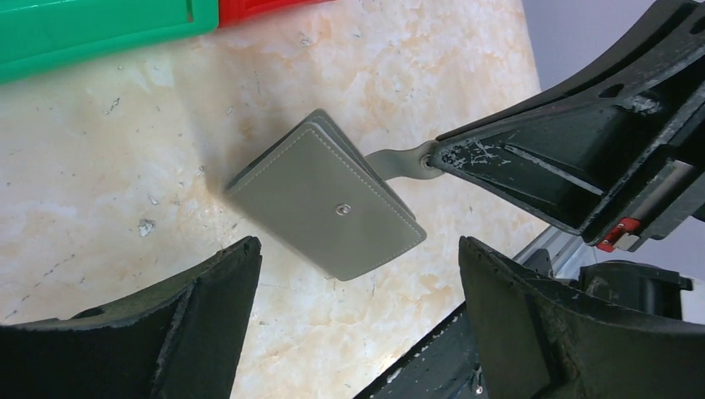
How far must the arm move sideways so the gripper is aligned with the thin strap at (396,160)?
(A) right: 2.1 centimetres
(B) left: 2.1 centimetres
(A)

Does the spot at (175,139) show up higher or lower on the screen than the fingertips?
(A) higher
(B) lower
(A)

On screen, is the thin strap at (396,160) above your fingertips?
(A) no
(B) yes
(B)

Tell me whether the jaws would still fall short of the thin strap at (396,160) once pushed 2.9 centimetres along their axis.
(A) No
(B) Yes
(B)

